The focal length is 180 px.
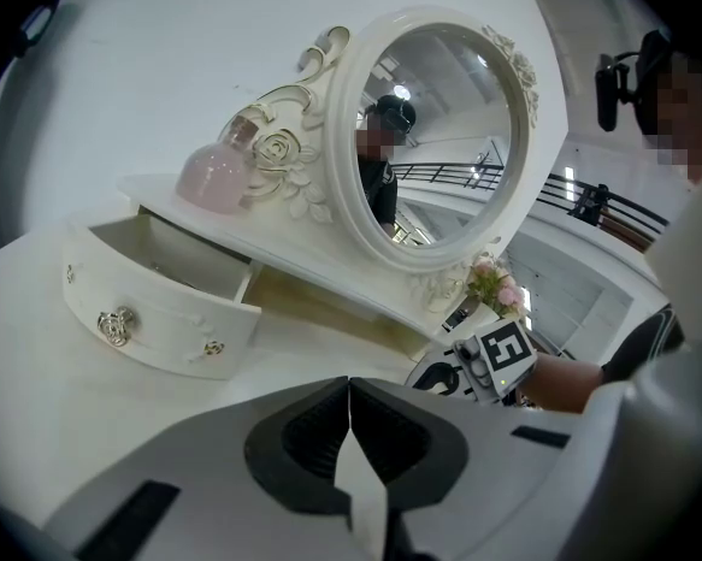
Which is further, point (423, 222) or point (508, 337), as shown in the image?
point (423, 222)

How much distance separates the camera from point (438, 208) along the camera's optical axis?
3774 mm

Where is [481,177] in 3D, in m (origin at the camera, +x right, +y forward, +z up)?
(3.136, 3.544, 2.504)

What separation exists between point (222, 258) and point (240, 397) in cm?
14.5

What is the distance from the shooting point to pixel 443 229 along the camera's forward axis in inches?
154.76

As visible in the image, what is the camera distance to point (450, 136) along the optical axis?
4.085 metres

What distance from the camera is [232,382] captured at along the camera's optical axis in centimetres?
13.1

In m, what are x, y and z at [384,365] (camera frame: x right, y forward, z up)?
(0.065, 0.322, -0.161)

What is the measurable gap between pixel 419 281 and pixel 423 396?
398mm

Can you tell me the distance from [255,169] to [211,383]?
0.266 meters

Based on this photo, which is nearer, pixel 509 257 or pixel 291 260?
pixel 291 260

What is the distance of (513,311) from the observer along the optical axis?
399 millimetres

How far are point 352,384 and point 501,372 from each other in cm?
20.2

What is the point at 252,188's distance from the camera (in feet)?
0.770

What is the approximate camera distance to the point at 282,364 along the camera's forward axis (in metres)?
0.186

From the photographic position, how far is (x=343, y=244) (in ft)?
1.089

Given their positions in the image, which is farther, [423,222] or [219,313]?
[423,222]

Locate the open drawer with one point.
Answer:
[161, 319]
